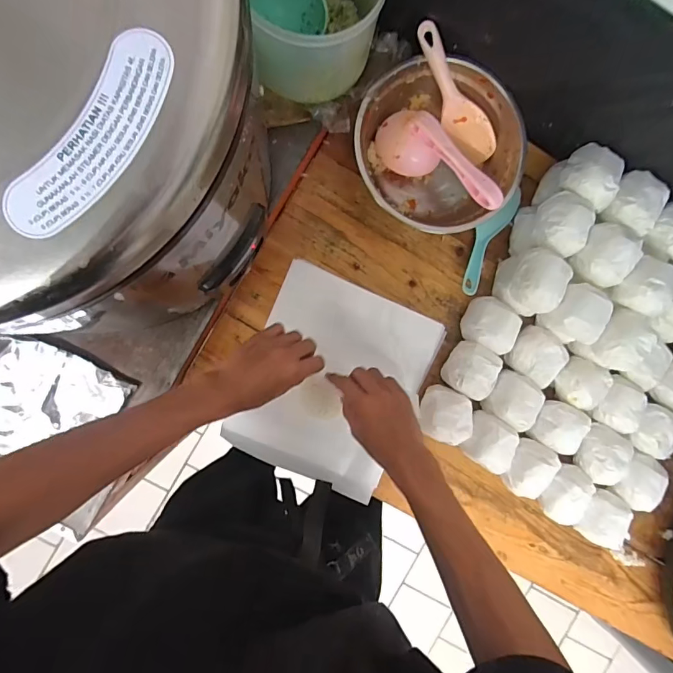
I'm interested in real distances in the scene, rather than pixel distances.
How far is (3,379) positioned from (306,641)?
0.471m

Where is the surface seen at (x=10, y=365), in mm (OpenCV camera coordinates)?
(-401, 36, 545)

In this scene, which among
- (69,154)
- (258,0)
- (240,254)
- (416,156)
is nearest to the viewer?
(69,154)

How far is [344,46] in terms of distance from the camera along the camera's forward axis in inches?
19.91

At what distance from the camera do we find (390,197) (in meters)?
0.649

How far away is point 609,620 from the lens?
71.7 centimetres

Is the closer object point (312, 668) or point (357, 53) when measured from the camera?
point (312, 668)

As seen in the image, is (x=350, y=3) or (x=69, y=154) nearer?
(x=69, y=154)

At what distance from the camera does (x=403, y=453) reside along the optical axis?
51.1 cm

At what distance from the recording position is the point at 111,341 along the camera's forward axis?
580 mm

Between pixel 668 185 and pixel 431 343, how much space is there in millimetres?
385

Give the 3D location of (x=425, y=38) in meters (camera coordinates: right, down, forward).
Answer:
(0.114, -0.382, 0.568)

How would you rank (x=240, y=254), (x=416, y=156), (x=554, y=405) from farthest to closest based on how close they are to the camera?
(x=554, y=405) → (x=416, y=156) → (x=240, y=254)

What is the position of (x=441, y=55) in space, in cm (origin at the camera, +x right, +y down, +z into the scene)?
(13.6, -36.5, 57.5)

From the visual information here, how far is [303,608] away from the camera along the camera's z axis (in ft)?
1.295

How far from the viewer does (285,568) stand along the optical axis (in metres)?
0.440

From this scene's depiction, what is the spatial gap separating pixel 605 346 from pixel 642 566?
38.1cm

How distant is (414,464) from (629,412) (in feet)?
1.270

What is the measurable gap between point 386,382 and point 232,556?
26.2 cm

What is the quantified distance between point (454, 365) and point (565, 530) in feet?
1.092

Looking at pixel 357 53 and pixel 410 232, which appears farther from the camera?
pixel 410 232

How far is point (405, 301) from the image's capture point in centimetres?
66.9

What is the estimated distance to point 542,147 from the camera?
67.0 centimetres
